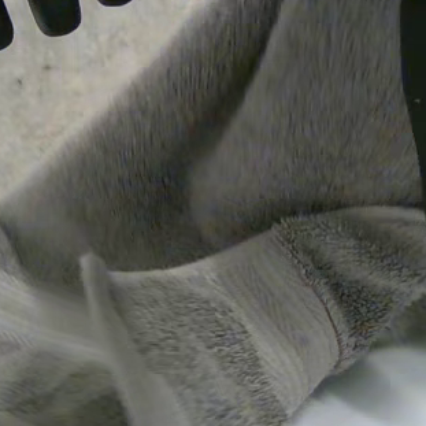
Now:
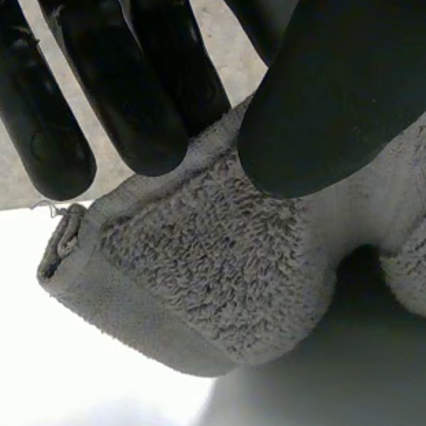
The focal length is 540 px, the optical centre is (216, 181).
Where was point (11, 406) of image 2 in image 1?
out of view
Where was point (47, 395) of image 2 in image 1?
out of view
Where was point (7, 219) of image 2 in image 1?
out of view
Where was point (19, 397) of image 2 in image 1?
out of view
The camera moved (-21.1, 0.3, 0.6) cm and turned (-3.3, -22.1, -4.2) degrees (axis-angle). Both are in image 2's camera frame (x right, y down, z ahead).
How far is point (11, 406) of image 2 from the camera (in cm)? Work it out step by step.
Match in image 1: out of view, so can't triangulate
Depth by eye ≈ 26.4 cm
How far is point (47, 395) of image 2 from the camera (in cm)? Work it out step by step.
Match in image 1: out of view, so can't triangulate
Depth by eye ≈ 27.1 cm
